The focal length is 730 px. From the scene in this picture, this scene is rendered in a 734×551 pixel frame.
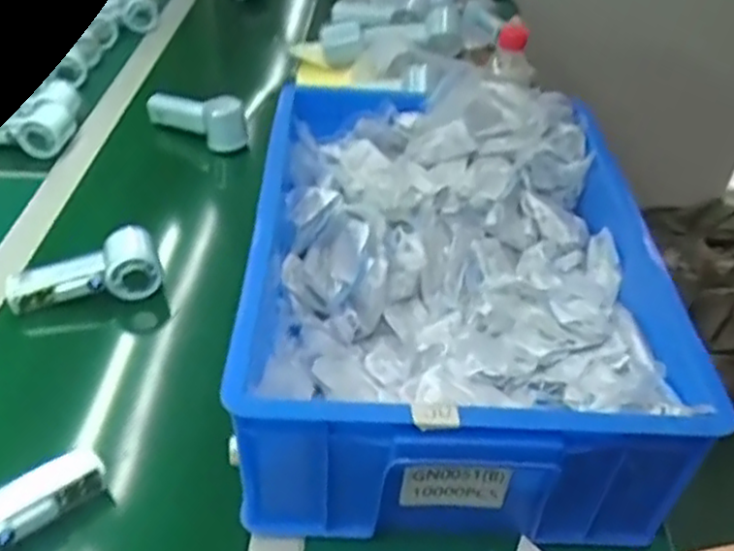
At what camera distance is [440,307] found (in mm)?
675

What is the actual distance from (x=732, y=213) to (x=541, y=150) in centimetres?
165.0

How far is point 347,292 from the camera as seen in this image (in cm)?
66.0

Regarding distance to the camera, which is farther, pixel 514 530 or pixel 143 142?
pixel 143 142

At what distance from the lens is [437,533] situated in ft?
1.874

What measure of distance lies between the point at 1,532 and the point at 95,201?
67.0cm

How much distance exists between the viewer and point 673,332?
0.560 metres

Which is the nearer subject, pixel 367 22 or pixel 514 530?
pixel 514 530

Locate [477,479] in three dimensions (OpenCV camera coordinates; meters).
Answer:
(0.083, 0.153, 0.542)

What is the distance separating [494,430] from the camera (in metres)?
0.470

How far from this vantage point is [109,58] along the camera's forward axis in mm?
1200

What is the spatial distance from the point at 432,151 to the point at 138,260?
0.322m

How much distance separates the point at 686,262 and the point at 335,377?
4.383ft

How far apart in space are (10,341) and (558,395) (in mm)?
547

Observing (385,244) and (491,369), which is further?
(385,244)

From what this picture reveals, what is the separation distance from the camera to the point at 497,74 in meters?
0.816

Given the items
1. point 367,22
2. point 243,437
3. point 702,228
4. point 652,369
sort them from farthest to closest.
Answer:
point 702,228 → point 367,22 → point 652,369 → point 243,437

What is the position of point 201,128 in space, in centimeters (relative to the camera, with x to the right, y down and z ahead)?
(-22.4, -19.8, 98.0)

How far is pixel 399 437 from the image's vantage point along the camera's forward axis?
0.475 meters

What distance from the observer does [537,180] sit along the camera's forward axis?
0.737 meters

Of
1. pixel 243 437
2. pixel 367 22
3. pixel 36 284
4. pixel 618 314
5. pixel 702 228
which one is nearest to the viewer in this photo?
pixel 243 437

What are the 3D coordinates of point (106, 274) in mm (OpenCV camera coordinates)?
(-268, -1, 747)

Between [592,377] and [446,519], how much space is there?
0.160 metres
